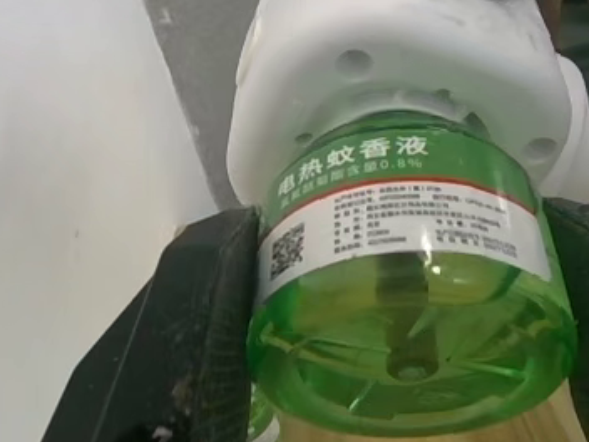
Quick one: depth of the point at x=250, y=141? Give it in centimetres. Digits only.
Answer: 10.5
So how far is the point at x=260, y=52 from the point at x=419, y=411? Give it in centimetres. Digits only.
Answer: 5.6
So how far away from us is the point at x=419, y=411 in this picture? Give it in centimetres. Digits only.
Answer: 8.7
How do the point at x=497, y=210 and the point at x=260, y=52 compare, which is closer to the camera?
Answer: point at x=497, y=210
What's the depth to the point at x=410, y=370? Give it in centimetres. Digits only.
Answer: 8.1
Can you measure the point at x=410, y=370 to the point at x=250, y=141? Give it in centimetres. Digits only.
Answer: 4.4
